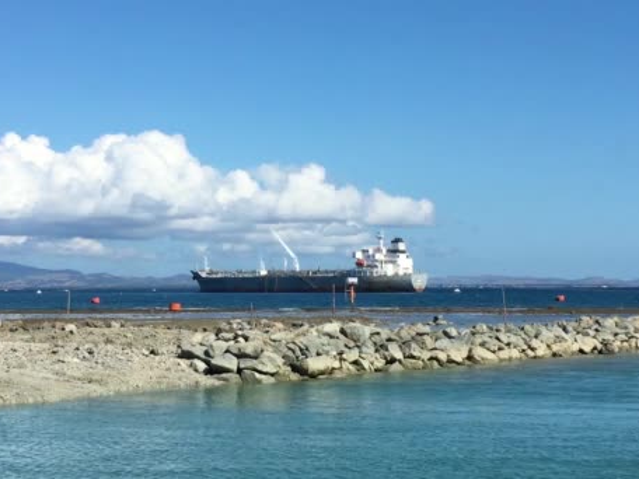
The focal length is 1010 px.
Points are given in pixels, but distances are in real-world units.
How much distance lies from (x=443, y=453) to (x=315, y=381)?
10.2 metres

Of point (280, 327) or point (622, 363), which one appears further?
point (280, 327)

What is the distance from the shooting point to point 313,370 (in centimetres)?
2738

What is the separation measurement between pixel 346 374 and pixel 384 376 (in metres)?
1.11

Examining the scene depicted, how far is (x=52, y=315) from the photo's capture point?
2486 inches

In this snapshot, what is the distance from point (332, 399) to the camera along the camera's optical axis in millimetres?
23593

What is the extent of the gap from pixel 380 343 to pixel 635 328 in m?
15.4

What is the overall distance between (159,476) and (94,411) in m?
6.14

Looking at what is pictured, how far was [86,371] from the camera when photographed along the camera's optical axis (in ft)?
81.0

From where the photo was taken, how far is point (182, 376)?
25546 mm

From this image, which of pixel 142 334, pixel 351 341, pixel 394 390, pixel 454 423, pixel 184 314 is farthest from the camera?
pixel 184 314

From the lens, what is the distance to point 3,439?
17742 mm

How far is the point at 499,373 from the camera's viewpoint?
29900 mm

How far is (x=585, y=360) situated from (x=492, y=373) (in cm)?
613

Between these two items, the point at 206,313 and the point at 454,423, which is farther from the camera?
the point at 206,313

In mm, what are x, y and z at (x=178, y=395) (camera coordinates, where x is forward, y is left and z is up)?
(23607, 3281, -3641)

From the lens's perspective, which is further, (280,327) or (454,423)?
(280,327)

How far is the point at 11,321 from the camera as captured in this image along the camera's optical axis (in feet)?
174

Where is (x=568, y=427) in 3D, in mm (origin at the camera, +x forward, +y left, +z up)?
(19605, -4820, -3653)

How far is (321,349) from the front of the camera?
2919cm

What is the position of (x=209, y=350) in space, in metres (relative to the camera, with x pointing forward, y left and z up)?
(27.50, 2.99, -3.02)

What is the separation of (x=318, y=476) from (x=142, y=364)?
1186cm

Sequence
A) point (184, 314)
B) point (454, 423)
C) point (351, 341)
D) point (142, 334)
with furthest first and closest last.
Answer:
1. point (184, 314)
2. point (142, 334)
3. point (351, 341)
4. point (454, 423)
